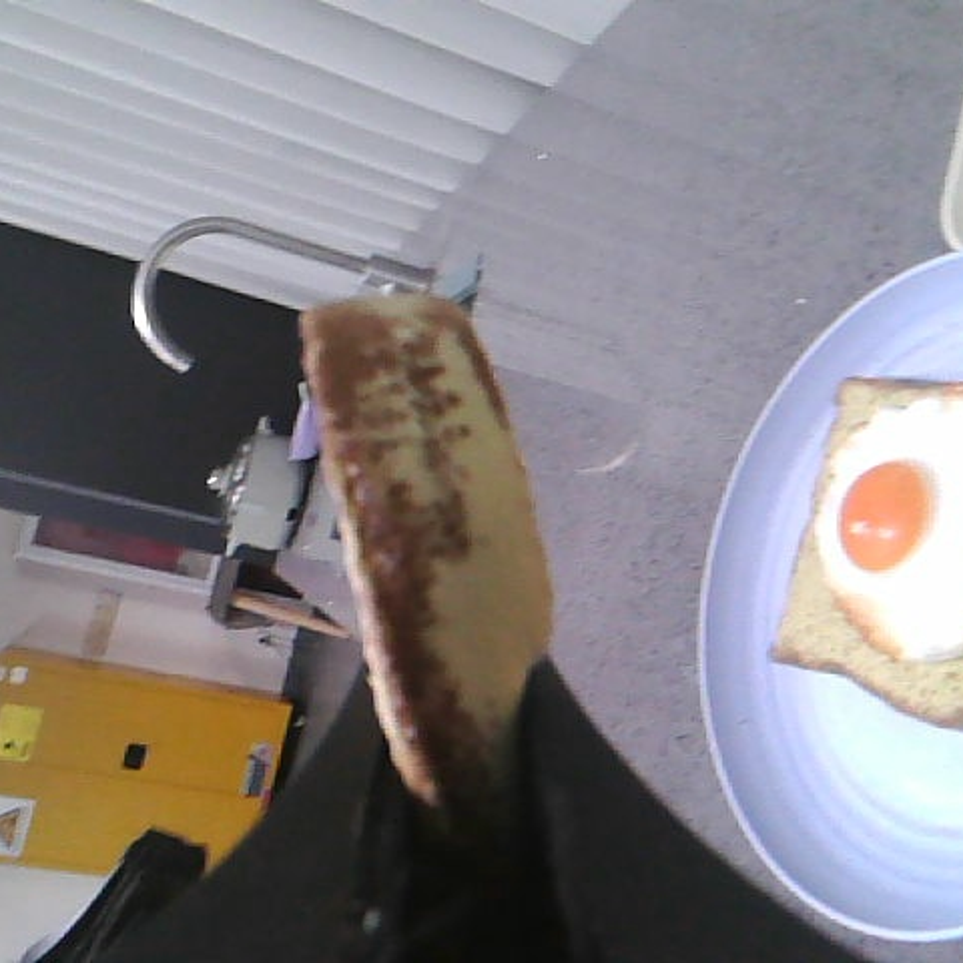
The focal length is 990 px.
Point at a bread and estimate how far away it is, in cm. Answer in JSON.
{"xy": [420, 460], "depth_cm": 9.2}
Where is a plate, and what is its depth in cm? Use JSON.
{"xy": [915, 831], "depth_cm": 33.3}
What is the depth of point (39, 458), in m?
2.134
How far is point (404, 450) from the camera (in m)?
0.092
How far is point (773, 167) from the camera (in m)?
0.542
